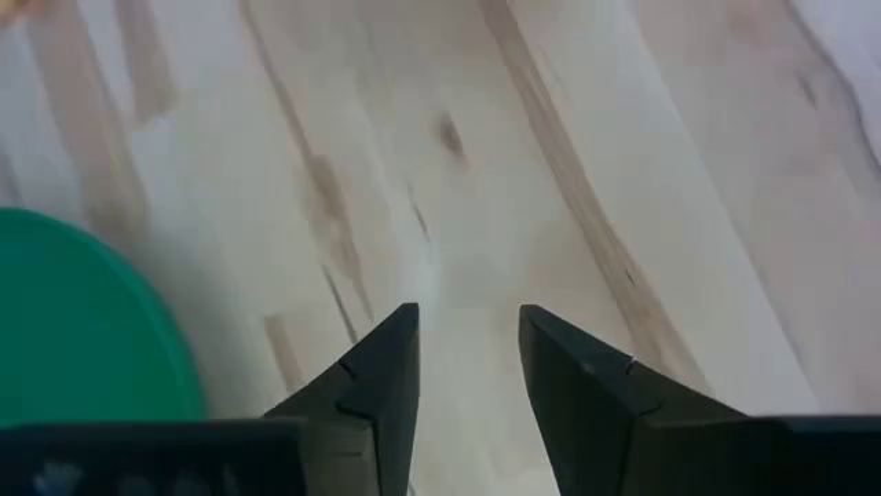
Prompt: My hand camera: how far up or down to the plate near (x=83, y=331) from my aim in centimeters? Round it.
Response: Measured in the wrist cam image, the plate near (x=83, y=331)'s vertical distance from the end effector's aim line is 8 centimeters down.

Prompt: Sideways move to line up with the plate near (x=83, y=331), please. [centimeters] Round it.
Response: Measured left/right from the fingertips, the plate near (x=83, y=331) sits 22 centimeters to the left.

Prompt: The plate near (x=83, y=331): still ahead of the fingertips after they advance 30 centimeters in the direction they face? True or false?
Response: false

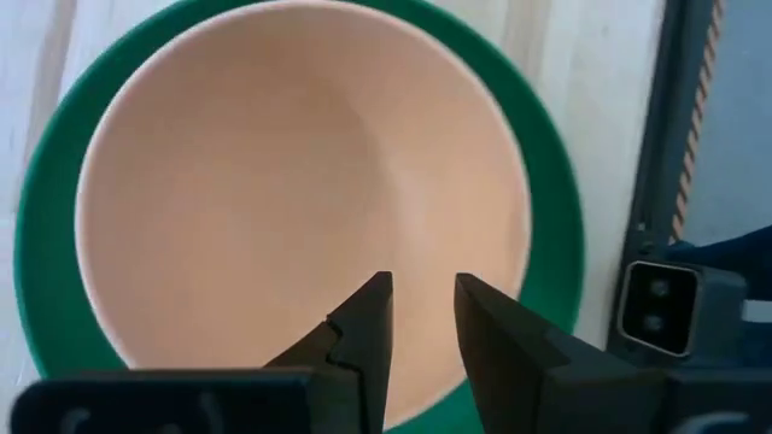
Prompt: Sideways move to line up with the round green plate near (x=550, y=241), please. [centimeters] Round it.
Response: Measured left/right from the fingertips, the round green plate near (x=550, y=241) sits 7 centimeters to the right.

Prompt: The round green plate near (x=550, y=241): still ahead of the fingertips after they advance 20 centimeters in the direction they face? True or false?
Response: false

